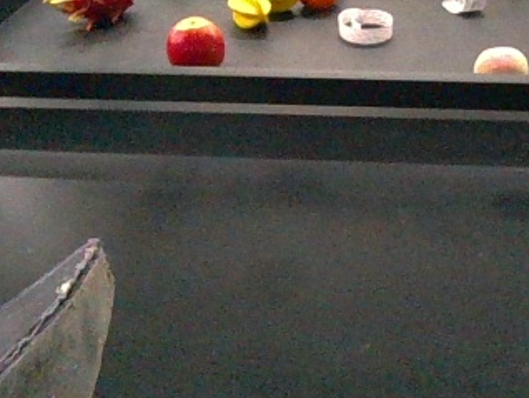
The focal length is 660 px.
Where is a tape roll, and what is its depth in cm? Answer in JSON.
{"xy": [365, 25], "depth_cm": 116.0}
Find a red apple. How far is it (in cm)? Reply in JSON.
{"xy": [198, 40], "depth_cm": 103.0}
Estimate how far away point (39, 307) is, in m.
0.081
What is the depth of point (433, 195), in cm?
78.8
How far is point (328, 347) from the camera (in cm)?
60.6
